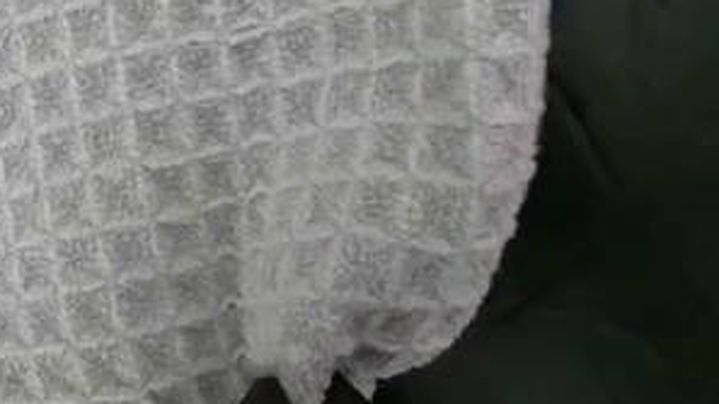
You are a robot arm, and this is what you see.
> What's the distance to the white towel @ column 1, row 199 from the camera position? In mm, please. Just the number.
114
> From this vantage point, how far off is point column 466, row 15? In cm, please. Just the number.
10.2
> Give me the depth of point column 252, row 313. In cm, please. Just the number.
11.2
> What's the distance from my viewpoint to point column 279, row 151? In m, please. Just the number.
0.110
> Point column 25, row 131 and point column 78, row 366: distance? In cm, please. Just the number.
3.7
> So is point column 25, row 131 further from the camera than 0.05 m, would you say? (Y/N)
Y
